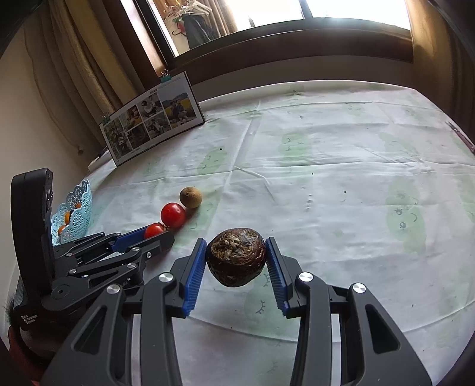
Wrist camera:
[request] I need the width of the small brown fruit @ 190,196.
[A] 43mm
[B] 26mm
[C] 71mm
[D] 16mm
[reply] B
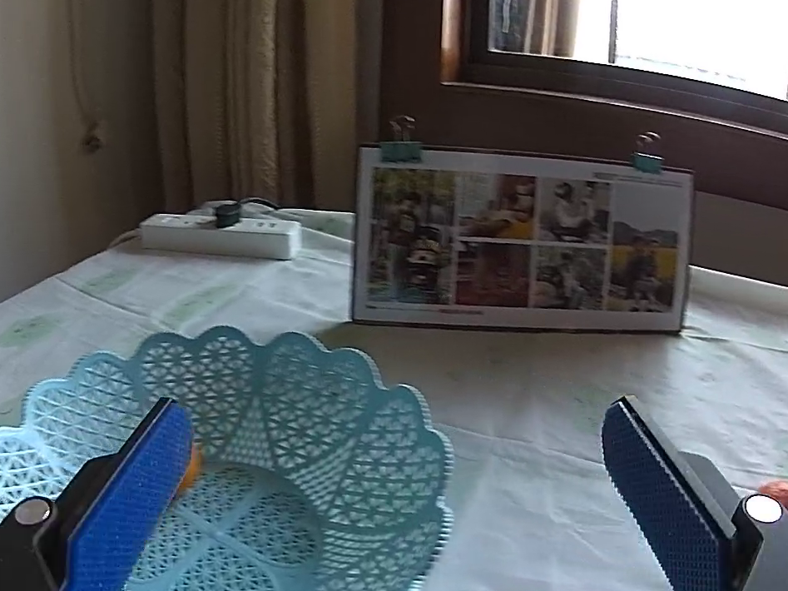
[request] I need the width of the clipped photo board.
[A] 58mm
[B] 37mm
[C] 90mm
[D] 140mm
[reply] D
